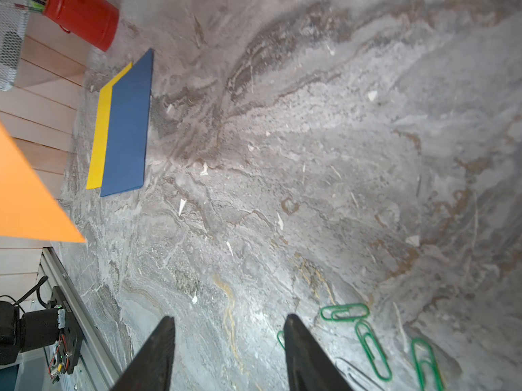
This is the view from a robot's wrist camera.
Prompt: For the next grasp on the paperclips located at x=372, y=351, shift left or shift right? Format: JSON
Response: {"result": "right"}

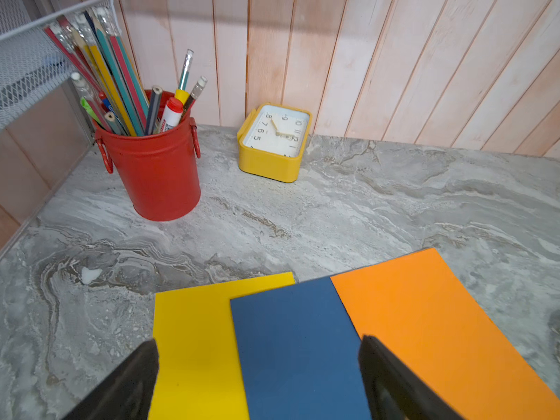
Prompt: For the next grasp on the yellow sheet located at x=198, y=345, shift left or shift right? Format: JSON
Response: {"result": "left"}

